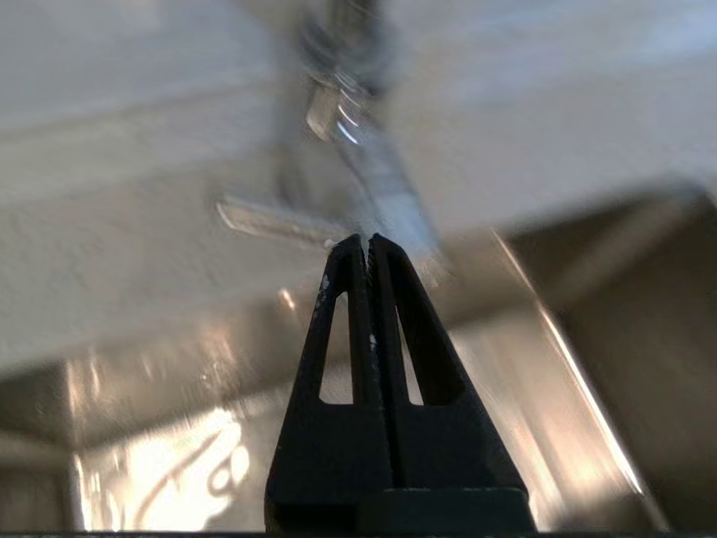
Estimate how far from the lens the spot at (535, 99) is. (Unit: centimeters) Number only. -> 39.5
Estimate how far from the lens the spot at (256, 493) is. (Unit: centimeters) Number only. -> 47.9
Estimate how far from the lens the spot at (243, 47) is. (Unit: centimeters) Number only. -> 30.8
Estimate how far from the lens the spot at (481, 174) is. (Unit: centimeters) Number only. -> 36.7
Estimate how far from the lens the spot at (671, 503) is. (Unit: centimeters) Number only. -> 42.5
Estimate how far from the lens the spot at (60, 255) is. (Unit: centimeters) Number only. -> 26.9
